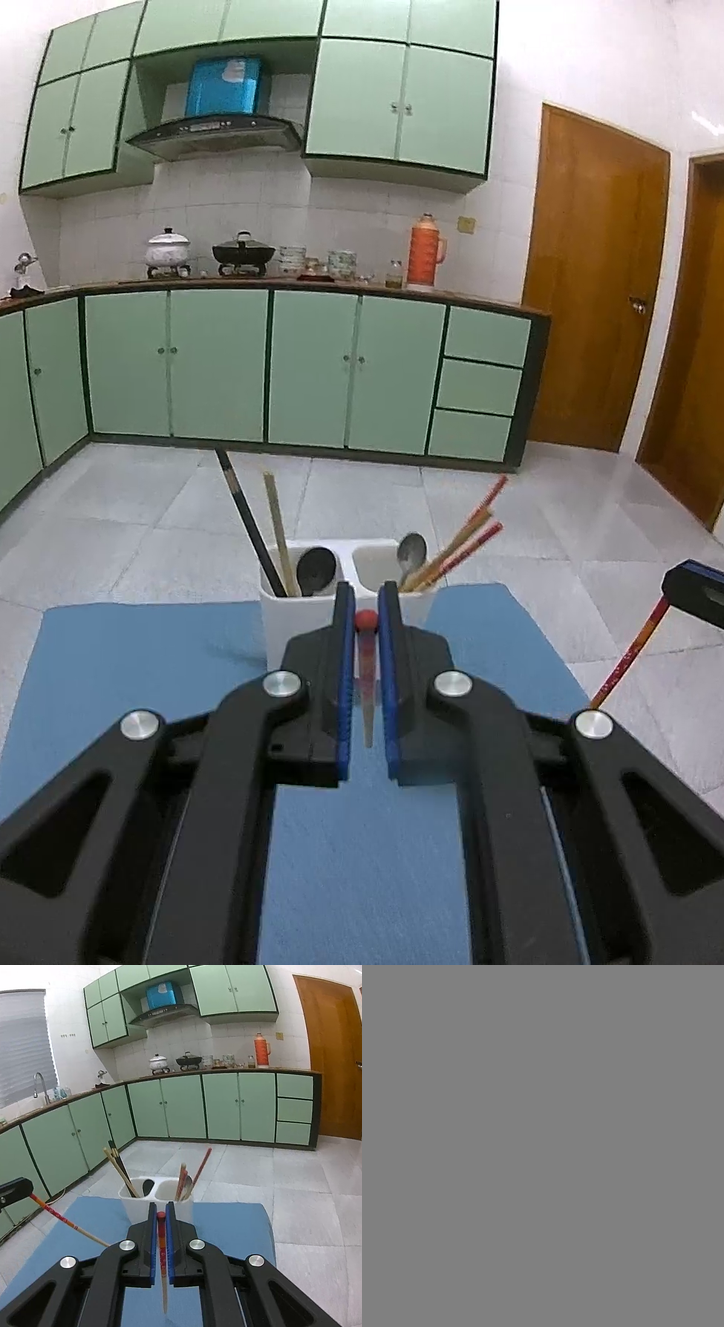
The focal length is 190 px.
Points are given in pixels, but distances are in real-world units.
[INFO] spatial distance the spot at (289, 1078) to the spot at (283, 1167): 80 cm.
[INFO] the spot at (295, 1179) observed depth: 129 cm.
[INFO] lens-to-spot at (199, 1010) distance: 158 cm.
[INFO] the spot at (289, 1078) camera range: 148 cm.
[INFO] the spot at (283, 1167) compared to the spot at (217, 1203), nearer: The spot at (217, 1203).
